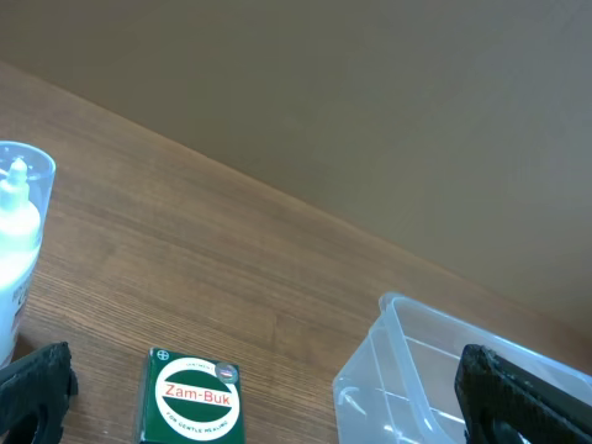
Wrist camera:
Input: The point at x=479, y=201 is how far from the camera in cm? No need to be exact.
Output: 64
Input: Next, the distance between the point at x=338, y=102 and the point at x=370, y=312. I need it in cm. No need to be exact.
Output: 28
Input: From where this photo was taken, how far away is the point at x=338, y=102 in cm? No need to be exact.
Output: 56
